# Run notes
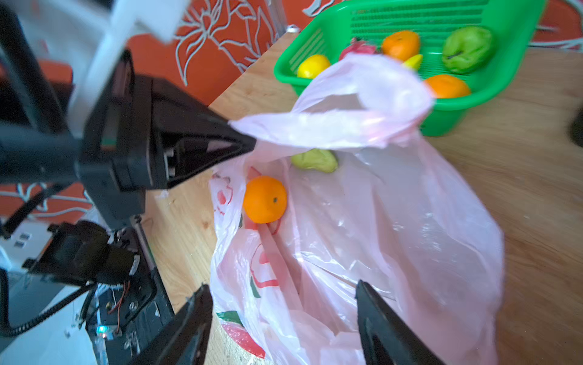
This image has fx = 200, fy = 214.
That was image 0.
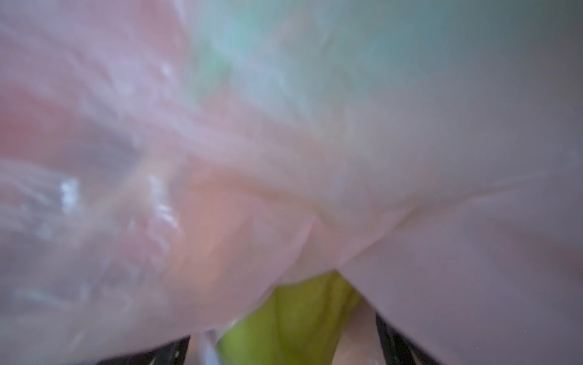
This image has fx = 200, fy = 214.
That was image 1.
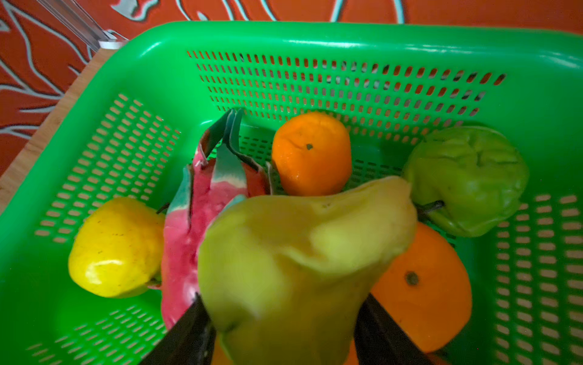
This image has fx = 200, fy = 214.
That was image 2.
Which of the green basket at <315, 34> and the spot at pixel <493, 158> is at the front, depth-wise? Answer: the spot at pixel <493, 158>
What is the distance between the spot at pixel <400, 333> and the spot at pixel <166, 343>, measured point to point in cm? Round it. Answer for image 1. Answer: 9 centimetres
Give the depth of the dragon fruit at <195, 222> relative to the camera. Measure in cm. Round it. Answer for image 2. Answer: 13 centimetres
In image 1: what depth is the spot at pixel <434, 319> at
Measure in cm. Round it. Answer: 9 centimetres
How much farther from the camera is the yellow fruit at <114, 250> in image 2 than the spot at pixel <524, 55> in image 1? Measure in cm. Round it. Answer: 7 centimetres
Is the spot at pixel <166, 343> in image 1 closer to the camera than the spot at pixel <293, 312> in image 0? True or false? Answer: true
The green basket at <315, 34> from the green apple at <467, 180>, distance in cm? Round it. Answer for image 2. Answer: 13 centimetres
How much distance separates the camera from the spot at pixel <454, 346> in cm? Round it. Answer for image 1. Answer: 8 centimetres
